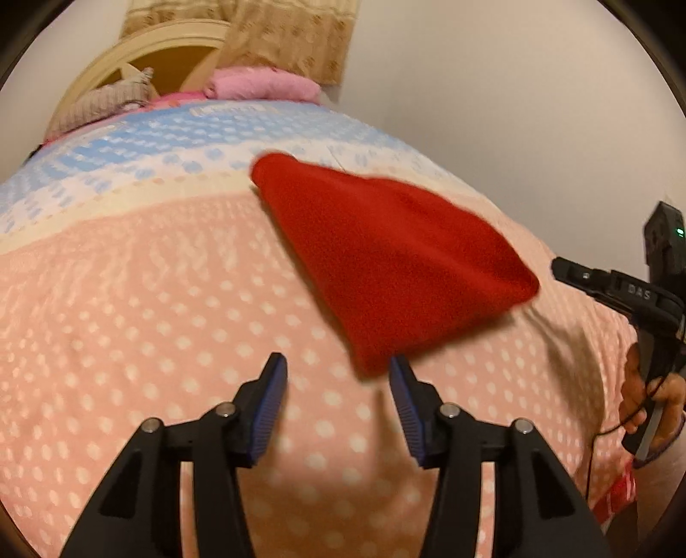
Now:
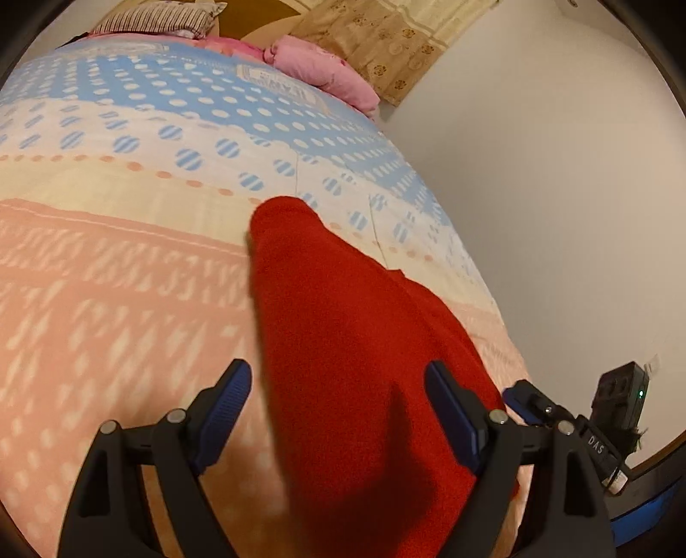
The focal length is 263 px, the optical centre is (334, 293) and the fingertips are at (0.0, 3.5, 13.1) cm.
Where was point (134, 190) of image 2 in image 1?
[165, 190]
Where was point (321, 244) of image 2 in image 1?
[304, 170]
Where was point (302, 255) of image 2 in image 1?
[293, 177]
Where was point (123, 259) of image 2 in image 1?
[173, 216]
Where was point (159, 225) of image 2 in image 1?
[190, 197]
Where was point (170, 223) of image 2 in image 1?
[196, 194]
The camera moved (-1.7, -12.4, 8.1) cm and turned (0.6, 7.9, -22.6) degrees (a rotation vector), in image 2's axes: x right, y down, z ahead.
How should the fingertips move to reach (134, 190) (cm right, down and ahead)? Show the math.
Same point in image 1: (165, 190)
Lens distortion: too large to triangulate
Depth by eye ≈ 16.2 cm
Right of the camera ≈ -16.9 cm
Down from the camera ≈ -8.7 cm
From the fingertips = (right, down, depth) − fingertips = (-16.9, -8.7, 16.2) − (0.0, 3.5, 13.1) = (-16.9, -12.2, 3.1) cm
If I closed now, would that point be between the fingertips? no
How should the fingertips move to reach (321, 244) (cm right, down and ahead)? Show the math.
Same point in image 1: (304, 170)
Lens distortion: too large to triangulate
Depth by eye ≈ 18.4 cm
Right of the camera = (x − centre x) × depth ÷ focal length = (321 − 334) × 18.4 ÷ 263 = -0.9 cm
Down from the camera = (y − centre y) × depth ÷ focal length = (244 − 293) × 18.4 ÷ 263 = -3.4 cm
From the fingertips = (right, down, depth) − fingertips = (-0.9, -3.4, 18.4) − (0.0, 3.5, 13.1) = (-0.9, -6.9, 5.3) cm
If I closed now, would that point be between the fingertips? no
